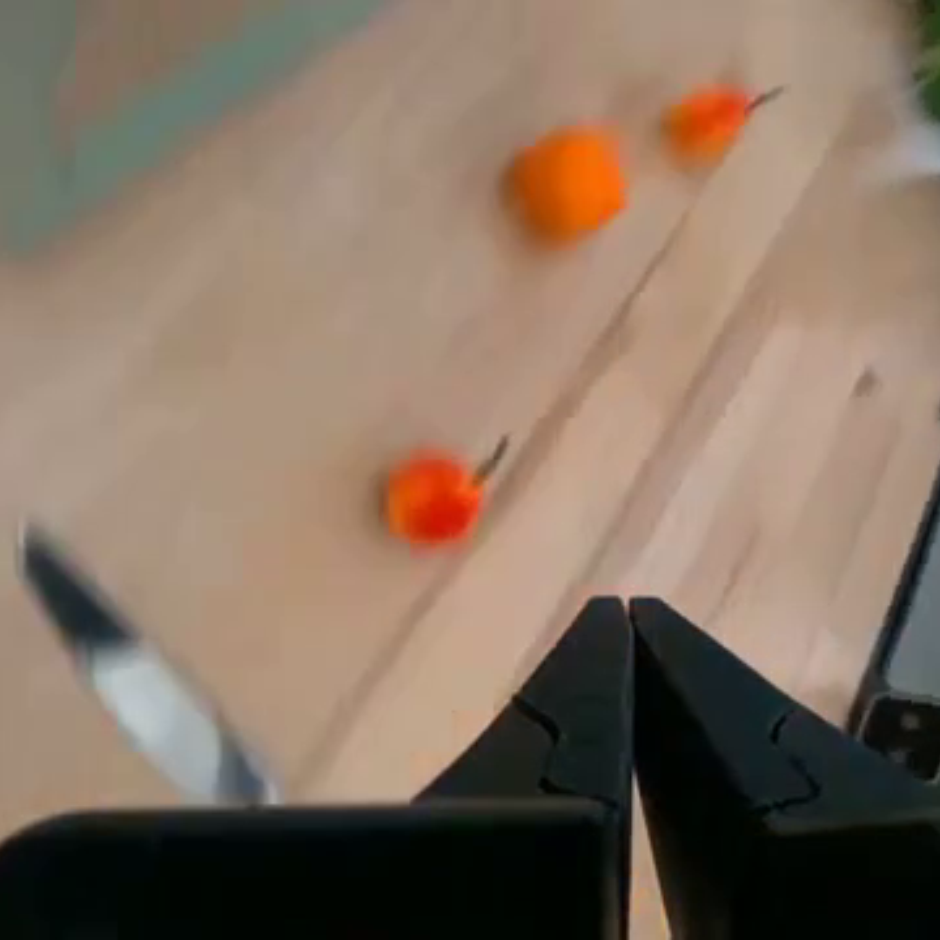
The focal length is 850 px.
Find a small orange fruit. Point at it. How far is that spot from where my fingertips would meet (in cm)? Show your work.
Where the fingertips would meet: at (620, 626), depth ≈ 11.0 cm
Small orange fruit: at (567, 181), depth ≈ 29.9 cm
Ahead = object depth − fingertip depth = 29.9 − 11.0 = 18.9 cm
Right of the fingertips ≈ -0.1 cm
Down from the fingertips ≈ -12.4 cm
Straight-line distance = √(ahead² + right² + down²) = √(18.9² + (-0.1)² + (-12.4)²) = 22.6 cm
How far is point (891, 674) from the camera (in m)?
0.431
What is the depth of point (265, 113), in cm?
25.3
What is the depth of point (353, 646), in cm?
25.6
